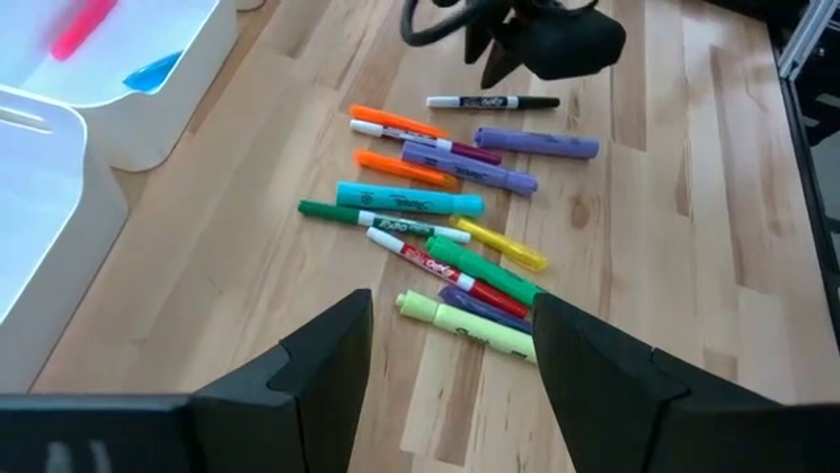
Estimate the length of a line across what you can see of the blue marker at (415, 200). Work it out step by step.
True size ≈ 11.9 cm
Opposite edges: (336, 192), (483, 208)
Size in pixels = √((483 - 336)² + (208 - 192)²) = 148 px
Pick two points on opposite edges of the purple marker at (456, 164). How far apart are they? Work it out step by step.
True size ≈ 11.9 cm
Opposite edges: (403, 150), (536, 187)
Size in pixels = √((536 - 403)² + (187 - 150)²) = 138 px
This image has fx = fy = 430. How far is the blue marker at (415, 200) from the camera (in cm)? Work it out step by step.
Depth = focal length · true size / size in pixels = 430 · 11.9 / 148 = 34.6 cm
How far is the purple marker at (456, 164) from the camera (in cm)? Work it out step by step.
Depth = focal length · true size / size in pixels = 430 · 11.9 / 138 = 37.1 cm
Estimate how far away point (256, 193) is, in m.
0.333
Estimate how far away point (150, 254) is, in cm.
29.9
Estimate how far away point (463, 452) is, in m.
0.283
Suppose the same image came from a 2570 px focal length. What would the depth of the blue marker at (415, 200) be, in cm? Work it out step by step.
Depth = focal length · true size / size in pixels = 2570 · 11.9 / 148 = 206.6 cm
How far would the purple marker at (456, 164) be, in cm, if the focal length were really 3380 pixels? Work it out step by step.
Depth = focal length · true size / size in pixels = 3380 · 11.9 / 138 = 291.5 cm
